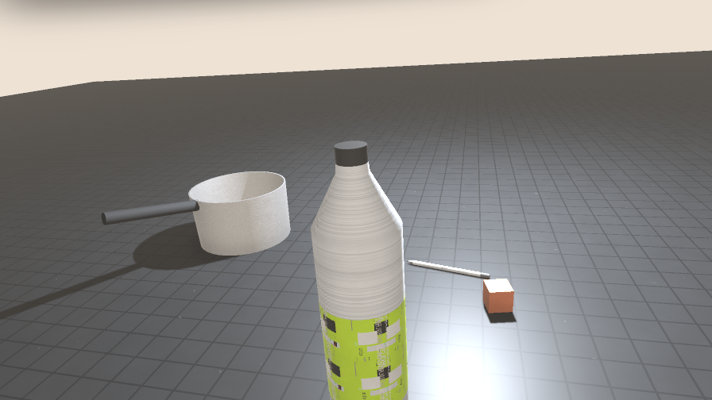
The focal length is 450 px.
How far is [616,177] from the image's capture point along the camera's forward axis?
1175mm

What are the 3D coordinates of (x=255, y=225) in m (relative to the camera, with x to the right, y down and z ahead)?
(-0.199, 0.051, 0.892)

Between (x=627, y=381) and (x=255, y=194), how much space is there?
0.801 metres

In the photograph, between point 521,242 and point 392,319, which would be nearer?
point 392,319

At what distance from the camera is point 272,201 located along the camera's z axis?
0.904 m

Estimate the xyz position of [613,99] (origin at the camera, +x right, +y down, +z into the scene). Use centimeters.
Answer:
(125.5, -48.9, 219.4)

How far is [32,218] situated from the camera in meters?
1.184

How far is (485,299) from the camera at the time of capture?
0.681 m

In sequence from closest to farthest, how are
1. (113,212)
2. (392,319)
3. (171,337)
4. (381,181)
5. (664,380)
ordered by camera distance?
(392,319), (664,380), (171,337), (113,212), (381,181)

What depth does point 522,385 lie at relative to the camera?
534 millimetres

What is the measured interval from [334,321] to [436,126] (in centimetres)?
156.9

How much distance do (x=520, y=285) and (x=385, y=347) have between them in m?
0.381

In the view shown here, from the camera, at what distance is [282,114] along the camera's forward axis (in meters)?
2.441

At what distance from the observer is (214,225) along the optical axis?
2.899 feet

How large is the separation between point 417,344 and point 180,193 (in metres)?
0.926

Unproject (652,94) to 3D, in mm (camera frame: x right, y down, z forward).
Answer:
(1486, -533, 2264)

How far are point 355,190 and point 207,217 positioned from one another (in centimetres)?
56.9

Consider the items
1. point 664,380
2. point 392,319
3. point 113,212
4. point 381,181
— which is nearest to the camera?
point 392,319

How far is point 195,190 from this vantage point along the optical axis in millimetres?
967

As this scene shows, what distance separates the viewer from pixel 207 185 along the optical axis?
1.006 metres

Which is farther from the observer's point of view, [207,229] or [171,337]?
[207,229]

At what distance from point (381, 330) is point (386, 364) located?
0.042 meters
